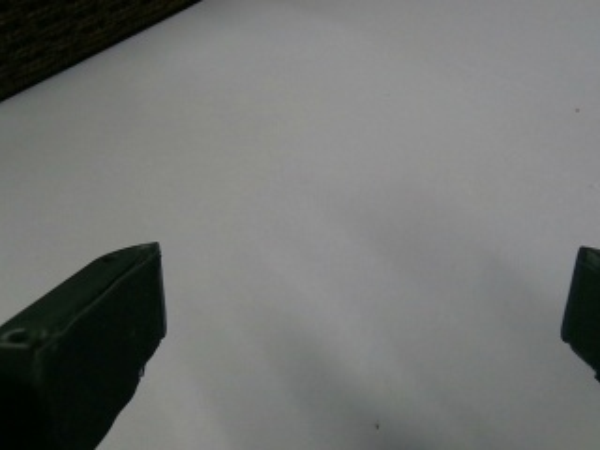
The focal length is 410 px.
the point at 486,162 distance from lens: 19.5 centimeters
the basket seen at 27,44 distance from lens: 30.5 centimeters
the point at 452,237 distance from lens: 17.5 centimeters
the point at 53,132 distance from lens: 28.5 centimeters
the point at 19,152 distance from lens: 27.7 centimeters
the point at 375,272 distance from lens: 17.3 centimeters
